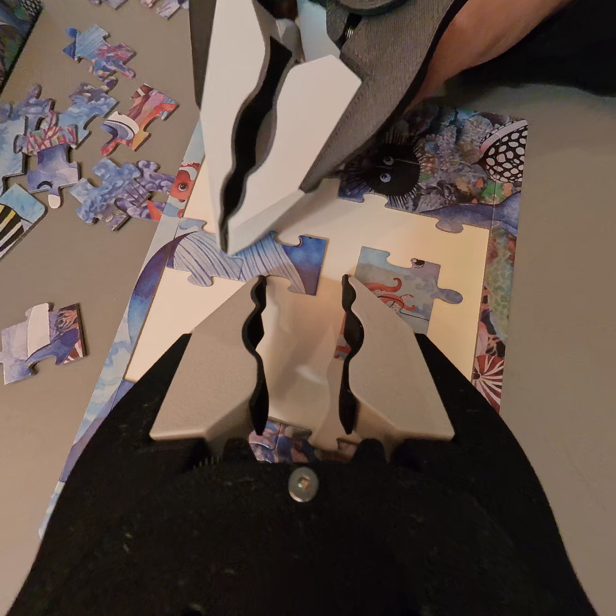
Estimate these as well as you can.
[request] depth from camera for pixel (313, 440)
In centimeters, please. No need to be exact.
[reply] Measured from the camera, pixel (313, 440) is 14 centimetres away.
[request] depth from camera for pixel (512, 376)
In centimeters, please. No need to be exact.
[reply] Measured from the camera, pixel (512, 376) is 14 centimetres away.
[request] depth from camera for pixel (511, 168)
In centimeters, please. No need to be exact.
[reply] Measured from the camera, pixel (511, 168) is 16 centimetres away.
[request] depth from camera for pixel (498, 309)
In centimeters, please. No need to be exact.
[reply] Measured from the camera, pixel (498, 309) is 15 centimetres away.
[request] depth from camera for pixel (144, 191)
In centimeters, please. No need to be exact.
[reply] Measured from the camera, pixel (144, 191) is 17 centimetres away.
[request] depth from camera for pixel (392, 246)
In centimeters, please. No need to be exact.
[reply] Measured from the camera, pixel (392, 246) is 16 centimetres away.
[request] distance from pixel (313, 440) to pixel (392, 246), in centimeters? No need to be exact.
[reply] The actual distance between pixel (313, 440) and pixel (392, 246) is close to 12 centimetres.
